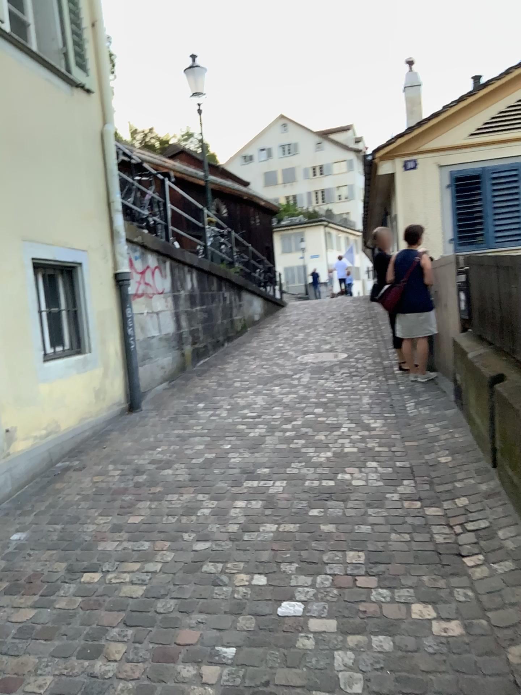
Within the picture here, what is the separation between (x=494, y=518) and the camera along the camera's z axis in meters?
2.86

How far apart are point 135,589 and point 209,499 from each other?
979 millimetres

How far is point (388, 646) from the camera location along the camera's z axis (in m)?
2.07

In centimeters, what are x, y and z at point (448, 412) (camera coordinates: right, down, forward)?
(156, 60, 478)

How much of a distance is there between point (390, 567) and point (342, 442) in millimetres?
1817

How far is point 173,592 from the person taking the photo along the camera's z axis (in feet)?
8.29

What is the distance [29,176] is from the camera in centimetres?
446

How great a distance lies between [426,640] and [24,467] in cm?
304

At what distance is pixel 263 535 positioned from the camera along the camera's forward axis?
2998mm

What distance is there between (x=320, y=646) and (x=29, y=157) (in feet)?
13.2

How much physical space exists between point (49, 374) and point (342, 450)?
7.60 ft

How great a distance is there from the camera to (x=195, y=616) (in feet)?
7.68

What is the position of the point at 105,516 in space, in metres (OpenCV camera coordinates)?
(-0.90, 1.03, 3.38)

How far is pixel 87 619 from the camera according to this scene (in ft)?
7.77

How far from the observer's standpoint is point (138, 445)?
473cm

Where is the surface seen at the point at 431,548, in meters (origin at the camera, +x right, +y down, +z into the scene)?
(0.81, 0.98, 2.71)

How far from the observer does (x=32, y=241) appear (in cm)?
443

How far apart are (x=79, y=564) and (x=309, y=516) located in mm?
1227
